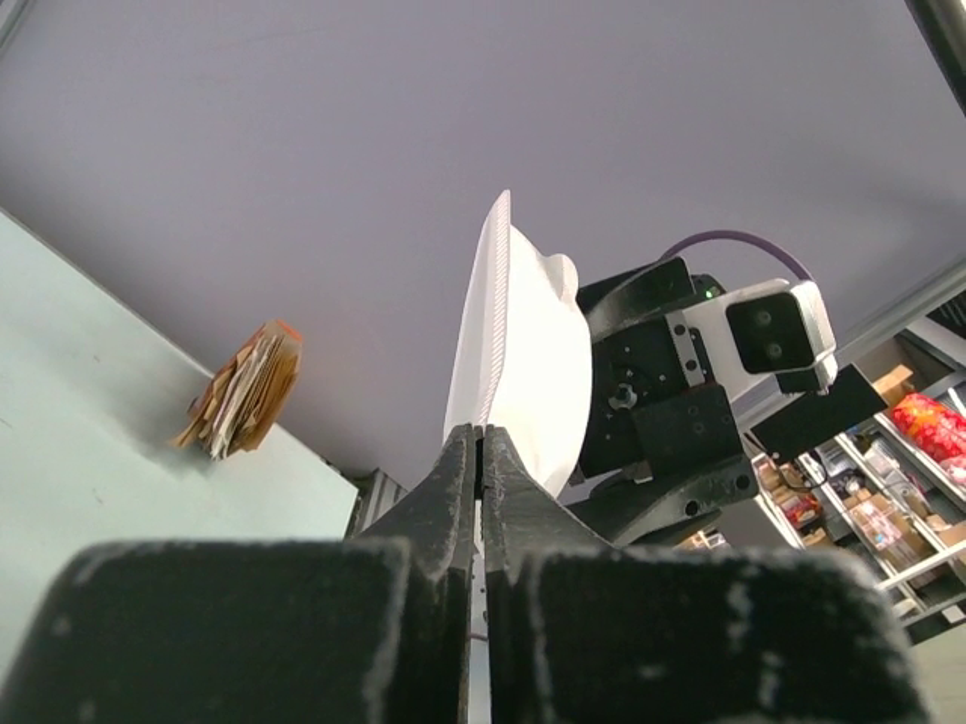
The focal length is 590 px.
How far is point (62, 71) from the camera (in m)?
0.699
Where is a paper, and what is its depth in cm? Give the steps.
Pixel: (239, 406)
Opposite edges: (207, 449), (295, 332)
Size in the image = sqrt((295 - 207)^2 + (449 - 332)^2) = 146 px
Actual size: about 17.8 cm
Depth = focal length * actual size / size in the image = 590 * 17.8 / 146 = 71.9 cm
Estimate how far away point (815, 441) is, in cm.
100.6
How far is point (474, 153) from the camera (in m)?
0.743
